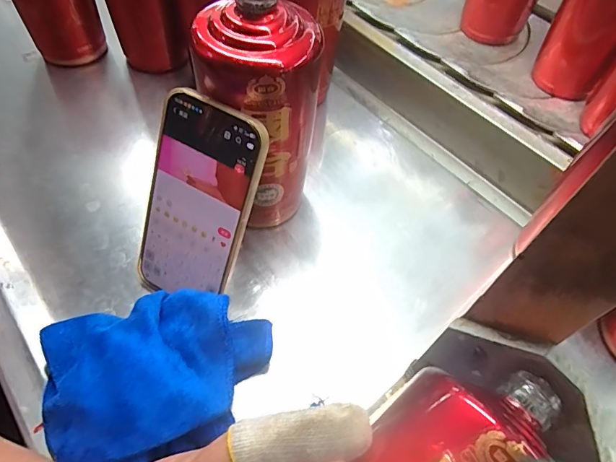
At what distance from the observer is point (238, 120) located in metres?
0.260

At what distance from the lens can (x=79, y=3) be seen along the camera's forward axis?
1.461 feet

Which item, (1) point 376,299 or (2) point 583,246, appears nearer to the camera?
(2) point 583,246

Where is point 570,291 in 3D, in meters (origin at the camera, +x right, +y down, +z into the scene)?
(0.111, 0.026, 0.179)

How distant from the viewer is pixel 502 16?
0.479 m

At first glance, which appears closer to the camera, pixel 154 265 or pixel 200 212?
pixel 200 212

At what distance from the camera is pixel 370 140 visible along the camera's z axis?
45.6 cm

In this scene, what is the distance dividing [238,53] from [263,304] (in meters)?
0.193

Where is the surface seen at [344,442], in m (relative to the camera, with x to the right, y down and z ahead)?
(0.016, 0.092, 0.183)

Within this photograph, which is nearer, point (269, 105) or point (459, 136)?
point (269, 105)

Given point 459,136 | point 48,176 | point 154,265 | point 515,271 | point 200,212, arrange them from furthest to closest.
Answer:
point 459,136 → point 48,176 → point 154,265 → point 200,212 → point 515,271

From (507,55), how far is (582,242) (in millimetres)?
412

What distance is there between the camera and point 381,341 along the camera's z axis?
0.332 meters

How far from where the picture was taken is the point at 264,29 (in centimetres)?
25.3

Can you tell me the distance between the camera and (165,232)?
315mm

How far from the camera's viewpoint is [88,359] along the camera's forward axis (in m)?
0.269

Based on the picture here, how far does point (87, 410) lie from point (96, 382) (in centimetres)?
1.6

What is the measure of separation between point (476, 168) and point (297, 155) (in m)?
0.248

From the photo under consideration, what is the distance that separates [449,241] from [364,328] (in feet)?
0.390

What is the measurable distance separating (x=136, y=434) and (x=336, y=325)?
0.161 m

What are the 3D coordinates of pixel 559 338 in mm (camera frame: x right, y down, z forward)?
(118, 50, 198)

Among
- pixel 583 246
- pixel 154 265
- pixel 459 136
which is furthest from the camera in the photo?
pixel 459 136

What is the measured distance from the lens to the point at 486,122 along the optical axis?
432 mm
